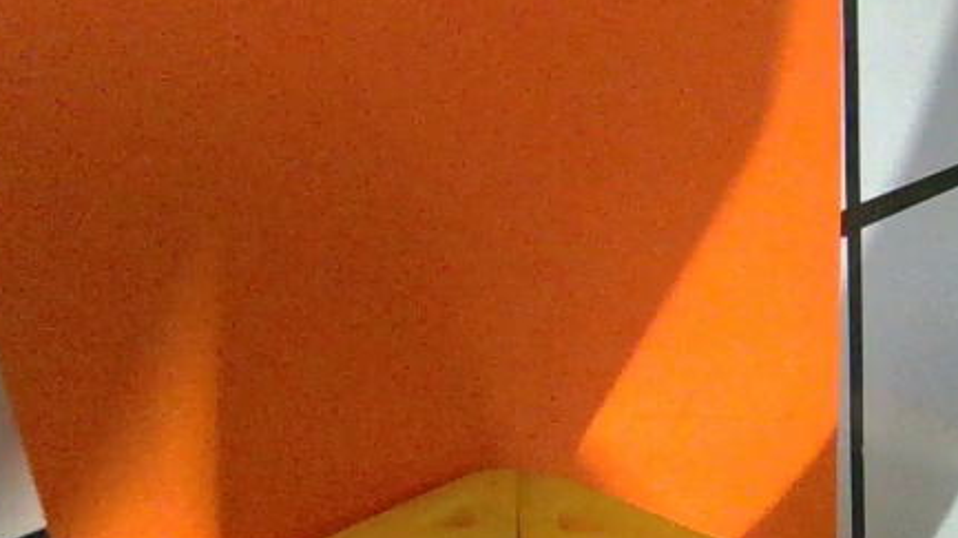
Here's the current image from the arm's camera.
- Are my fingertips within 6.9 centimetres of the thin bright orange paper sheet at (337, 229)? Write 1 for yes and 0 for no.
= 1
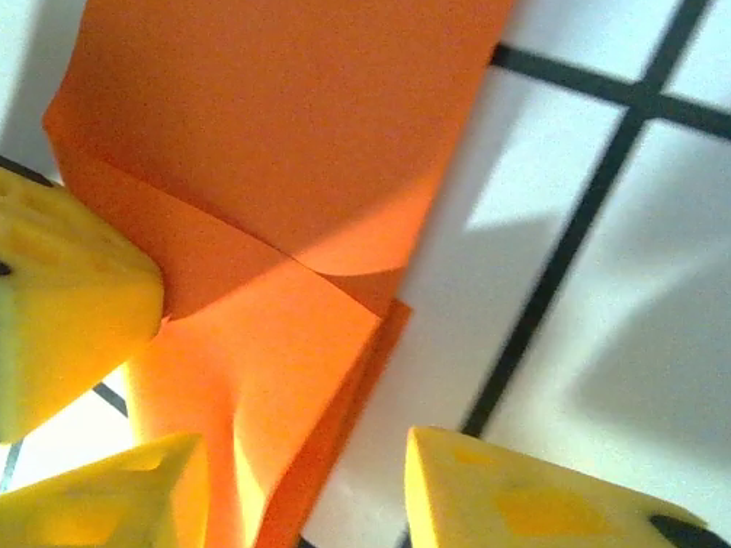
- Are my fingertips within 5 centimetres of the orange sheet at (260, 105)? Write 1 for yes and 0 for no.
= 0
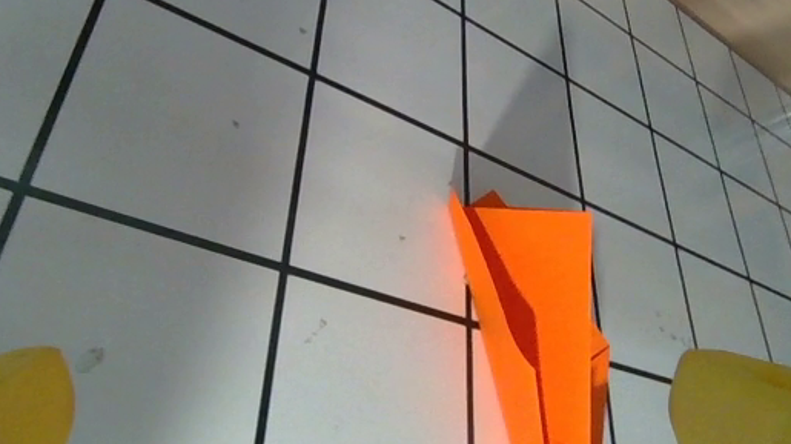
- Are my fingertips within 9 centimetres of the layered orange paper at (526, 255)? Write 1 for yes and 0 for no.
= 0
